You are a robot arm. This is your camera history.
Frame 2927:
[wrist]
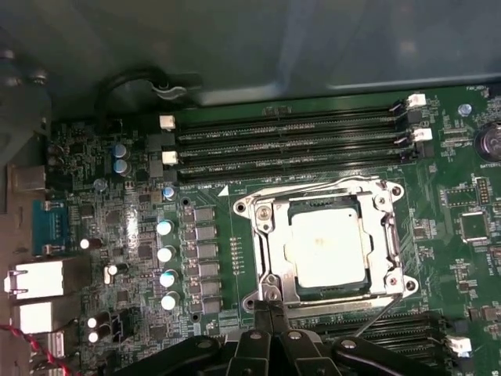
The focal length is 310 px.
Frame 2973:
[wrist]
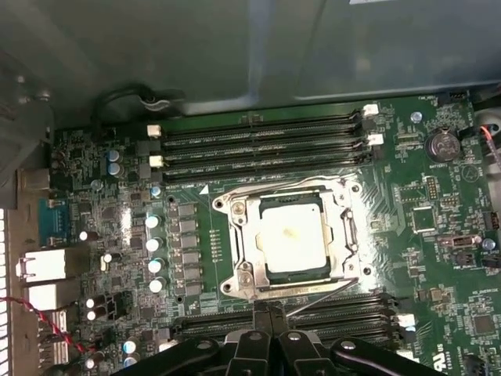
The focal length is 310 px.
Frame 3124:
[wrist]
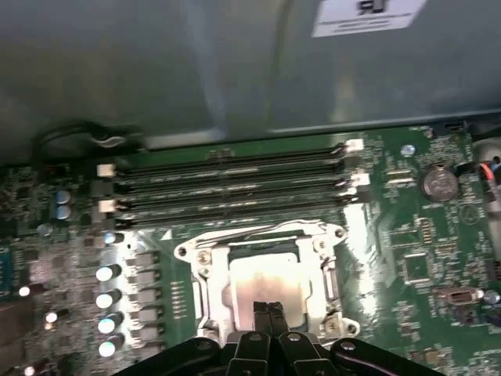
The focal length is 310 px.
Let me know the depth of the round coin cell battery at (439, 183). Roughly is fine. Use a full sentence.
The estimated depth of the round coin cell battery at (439, 183) from the camera is 7 in.
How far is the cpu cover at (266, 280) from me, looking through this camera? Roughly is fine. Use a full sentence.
The z-distance from the camera to the cpu cover at (266, 280) is 7 in.
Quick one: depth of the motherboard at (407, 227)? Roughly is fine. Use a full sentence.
In camera coordinates, the motherboard at (407, 227) has a depth of 7 in.
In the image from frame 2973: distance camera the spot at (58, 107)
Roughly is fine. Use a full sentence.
In camera coordinates, the spot at (58, 107) has a depth of 7 in.
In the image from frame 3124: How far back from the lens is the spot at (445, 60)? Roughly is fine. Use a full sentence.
The camera sees the spot at (445, 60) at a depth of 5 in.
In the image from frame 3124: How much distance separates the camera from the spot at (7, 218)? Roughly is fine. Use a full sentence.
The spot at (7, 218) appears at a camera distance of 7 in.
